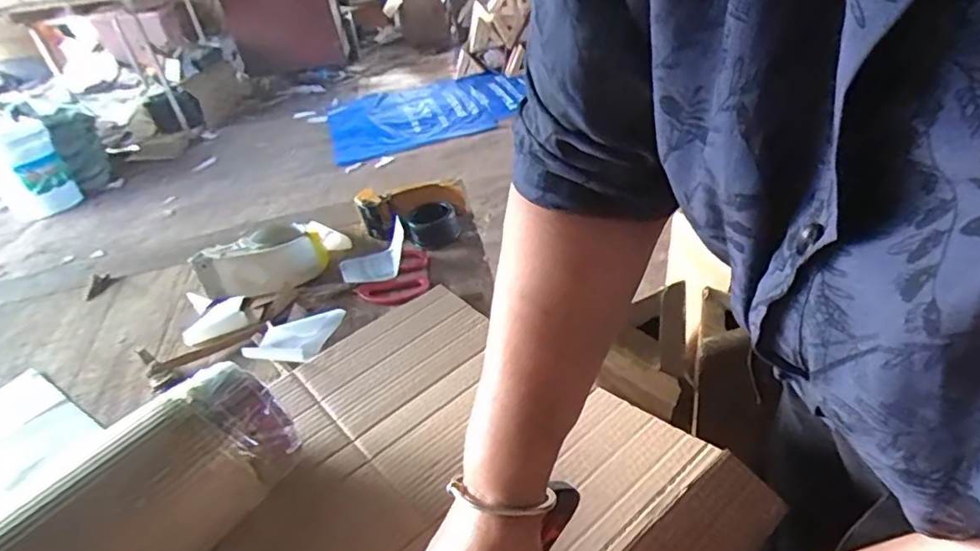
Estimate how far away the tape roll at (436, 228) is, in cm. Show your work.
Endpoints: (405, 225), (461, 225)
True span ≈ 8.7 cm
Span in the image = 461 − 405 = 56 px
Focal length ≈ 600 px
Depth = focal length × true span ÷ span in the image = 600 × 8.7 ÷ 56 = 93.2 cm
